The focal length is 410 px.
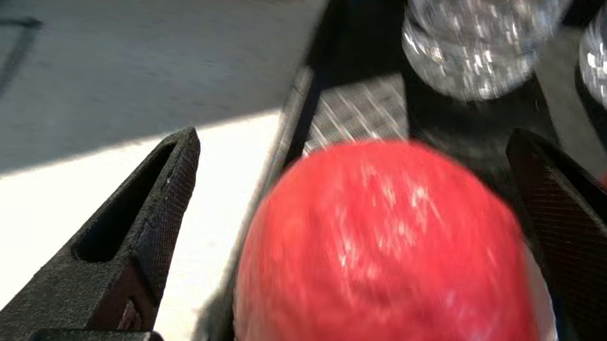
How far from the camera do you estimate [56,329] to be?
0.207 feet

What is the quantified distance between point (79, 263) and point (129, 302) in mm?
11

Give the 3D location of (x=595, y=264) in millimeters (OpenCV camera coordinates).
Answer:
(60, 19, 81)

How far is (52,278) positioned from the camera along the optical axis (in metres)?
0.07

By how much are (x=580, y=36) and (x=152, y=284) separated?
0.24 meters

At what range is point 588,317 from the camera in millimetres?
83

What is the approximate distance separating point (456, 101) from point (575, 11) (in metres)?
0.09

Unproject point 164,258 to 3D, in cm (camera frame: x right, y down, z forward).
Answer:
(-3.1, 2.0, 9.3)

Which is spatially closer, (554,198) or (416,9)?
(554,198)

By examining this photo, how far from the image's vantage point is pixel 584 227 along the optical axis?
8.4cm

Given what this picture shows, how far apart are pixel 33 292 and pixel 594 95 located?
0.23 metres

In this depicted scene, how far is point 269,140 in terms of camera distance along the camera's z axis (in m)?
0.20

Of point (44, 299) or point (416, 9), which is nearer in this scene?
point (44, 299)

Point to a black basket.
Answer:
[353, 107]

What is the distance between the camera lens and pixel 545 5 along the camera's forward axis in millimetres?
149

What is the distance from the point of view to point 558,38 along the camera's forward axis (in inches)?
8.33

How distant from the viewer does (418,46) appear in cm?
19.2

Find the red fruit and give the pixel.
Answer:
(390, 257)
